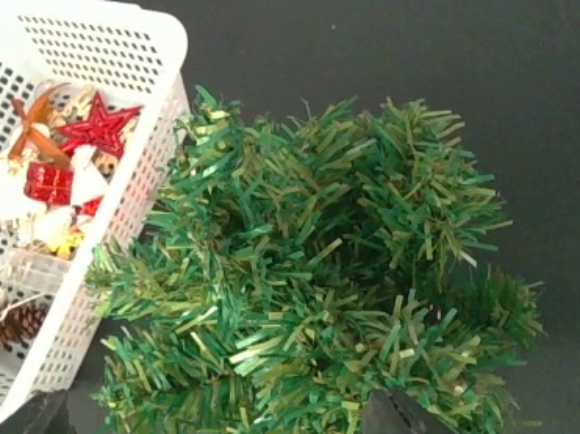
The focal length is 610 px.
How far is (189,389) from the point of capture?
0.245 m

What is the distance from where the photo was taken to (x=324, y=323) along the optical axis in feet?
0.631

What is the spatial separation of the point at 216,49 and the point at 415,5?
18.1 cm

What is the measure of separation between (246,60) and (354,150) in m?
0.349

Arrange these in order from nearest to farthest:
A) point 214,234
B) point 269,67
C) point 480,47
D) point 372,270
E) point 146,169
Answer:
point 214,234 → point 372,270 → point 146,169 → point 480,47 → point 269,67

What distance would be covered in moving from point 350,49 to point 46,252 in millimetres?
323

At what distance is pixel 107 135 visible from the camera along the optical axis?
560mm

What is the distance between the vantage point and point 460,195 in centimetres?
22.2

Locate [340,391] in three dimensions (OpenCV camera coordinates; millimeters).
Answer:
(14, 52, 186)

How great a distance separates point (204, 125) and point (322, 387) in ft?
0.295

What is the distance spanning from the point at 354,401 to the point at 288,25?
17.55 inches

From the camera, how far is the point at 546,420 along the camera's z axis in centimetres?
39.9

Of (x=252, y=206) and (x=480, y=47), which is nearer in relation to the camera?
(x=252, y=206)

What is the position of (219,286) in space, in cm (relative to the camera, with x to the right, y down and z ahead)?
(-2.0, 2.0, 17.6)

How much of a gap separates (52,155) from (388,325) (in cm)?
45.1

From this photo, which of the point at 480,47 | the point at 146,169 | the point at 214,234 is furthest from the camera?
the point at 480,47

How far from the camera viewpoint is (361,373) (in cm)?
17.9

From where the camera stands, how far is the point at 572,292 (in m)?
0.420

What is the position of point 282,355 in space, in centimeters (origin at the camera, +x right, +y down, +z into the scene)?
(-0.3, 4.6, 20.5)

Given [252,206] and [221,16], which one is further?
[221,16]

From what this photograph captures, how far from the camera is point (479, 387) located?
203mm

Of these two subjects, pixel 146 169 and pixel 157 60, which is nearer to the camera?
pixel 146 169

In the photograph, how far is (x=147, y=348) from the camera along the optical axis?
0.248 metres
